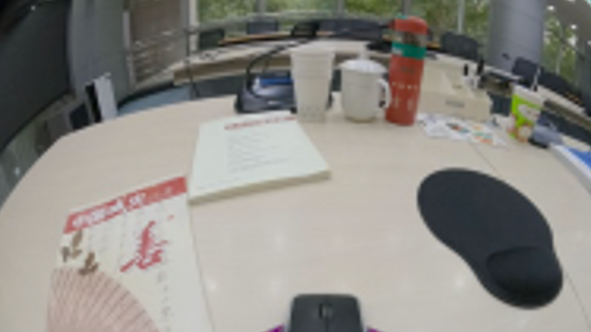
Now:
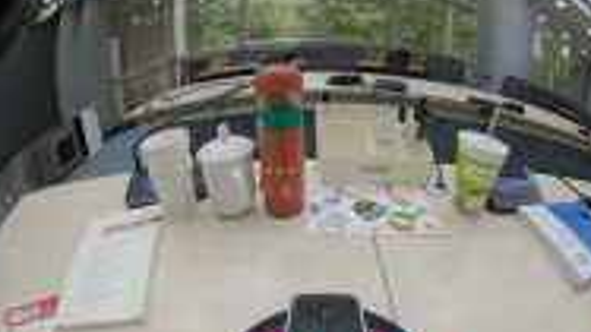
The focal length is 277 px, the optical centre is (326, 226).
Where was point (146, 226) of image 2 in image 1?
[280, 122]
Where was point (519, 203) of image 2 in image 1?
[550, 142]
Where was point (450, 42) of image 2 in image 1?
[462, 22]
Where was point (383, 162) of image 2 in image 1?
[460, 99]
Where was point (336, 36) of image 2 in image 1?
[351, 10]
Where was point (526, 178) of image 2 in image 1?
[551, 129]
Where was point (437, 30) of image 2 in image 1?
[446, 10]
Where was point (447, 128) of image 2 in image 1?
hidden
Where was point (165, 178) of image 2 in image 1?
[312, 79]
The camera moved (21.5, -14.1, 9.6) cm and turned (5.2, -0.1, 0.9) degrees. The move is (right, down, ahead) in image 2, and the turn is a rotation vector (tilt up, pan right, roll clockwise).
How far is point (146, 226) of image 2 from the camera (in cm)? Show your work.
Match in image 1: (280, 122)
Lens distortion: too large to triangulate
Estimated depth ≈ 38.6 cm
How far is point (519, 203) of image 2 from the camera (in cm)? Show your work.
Match in image 1: (550, 142)
Lens distortion: too large to triangulate
Estimated depth ≈ 44.7 cm
